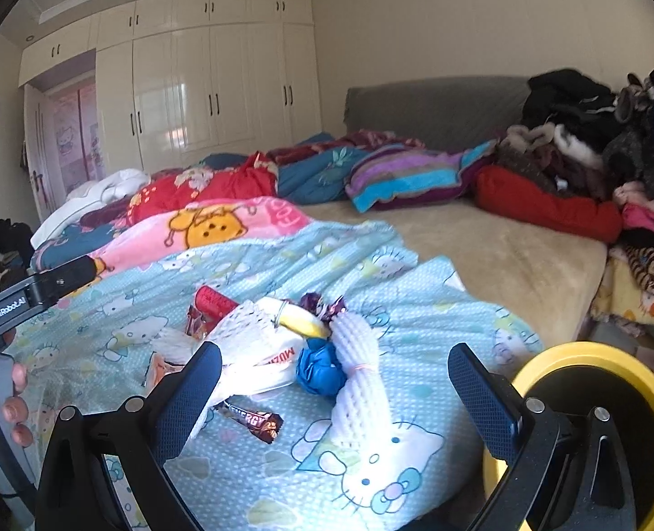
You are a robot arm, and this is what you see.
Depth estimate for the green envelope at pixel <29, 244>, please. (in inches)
no green envelope in view
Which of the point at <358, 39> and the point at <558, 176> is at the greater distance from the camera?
the point at <358, 39>
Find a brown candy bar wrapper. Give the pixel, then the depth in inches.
<252, 419>, 8.6 in
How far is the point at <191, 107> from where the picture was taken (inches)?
~84.2 in
